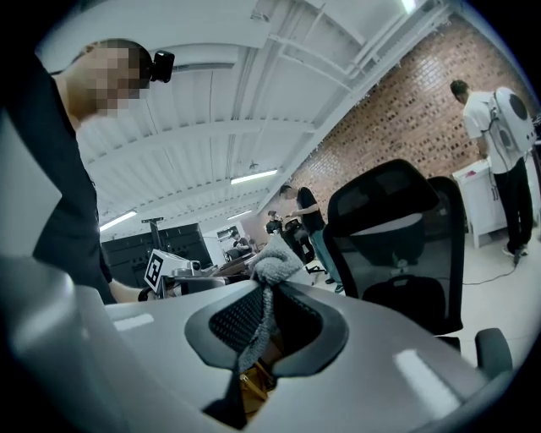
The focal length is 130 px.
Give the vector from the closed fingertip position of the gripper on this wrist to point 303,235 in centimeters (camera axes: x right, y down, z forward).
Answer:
(58.7, 28.3, 211.9)

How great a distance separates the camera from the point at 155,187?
81.24 inches

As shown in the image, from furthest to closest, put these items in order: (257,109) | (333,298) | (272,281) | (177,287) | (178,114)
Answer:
(257,109), (178,114), (177,287), (272,281), (333,298)

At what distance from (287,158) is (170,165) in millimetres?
2786

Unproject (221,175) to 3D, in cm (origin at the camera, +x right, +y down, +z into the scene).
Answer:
(-118.7, -99.0, 287.9)

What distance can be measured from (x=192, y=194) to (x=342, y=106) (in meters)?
3.617

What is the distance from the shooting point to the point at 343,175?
223.8 centimetres

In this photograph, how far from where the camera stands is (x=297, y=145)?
113.36 inches

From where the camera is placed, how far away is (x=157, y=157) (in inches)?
59.93

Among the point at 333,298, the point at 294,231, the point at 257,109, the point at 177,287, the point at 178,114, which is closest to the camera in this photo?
the point at 333,298

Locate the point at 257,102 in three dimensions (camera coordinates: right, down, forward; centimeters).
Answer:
(-20.1, -164.6, 148.1)

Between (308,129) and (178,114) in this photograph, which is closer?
(178,114)

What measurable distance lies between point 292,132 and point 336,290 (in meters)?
2.976

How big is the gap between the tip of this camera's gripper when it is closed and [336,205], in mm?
405

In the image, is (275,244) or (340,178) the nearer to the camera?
(275,244)

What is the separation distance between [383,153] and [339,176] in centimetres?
93.5

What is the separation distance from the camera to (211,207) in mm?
4032

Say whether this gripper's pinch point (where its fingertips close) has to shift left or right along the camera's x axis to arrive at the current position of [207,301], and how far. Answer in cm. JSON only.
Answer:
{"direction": "left", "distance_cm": 3.4}

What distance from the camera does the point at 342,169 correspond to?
220.4 centimetres

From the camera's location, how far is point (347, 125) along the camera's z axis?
1783mm

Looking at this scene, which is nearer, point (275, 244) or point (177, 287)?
point (275, 244)

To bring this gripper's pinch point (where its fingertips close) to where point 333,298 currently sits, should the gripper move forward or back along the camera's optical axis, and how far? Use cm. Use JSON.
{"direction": "back", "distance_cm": 3.5}

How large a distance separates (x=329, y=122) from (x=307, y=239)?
7.504 ft

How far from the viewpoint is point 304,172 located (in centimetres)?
305.5

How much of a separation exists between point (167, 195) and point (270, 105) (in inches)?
113.01

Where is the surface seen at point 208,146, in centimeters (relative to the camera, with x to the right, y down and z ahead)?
(-107.3, -119.4, 189.4)

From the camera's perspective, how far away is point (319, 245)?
1653 mm
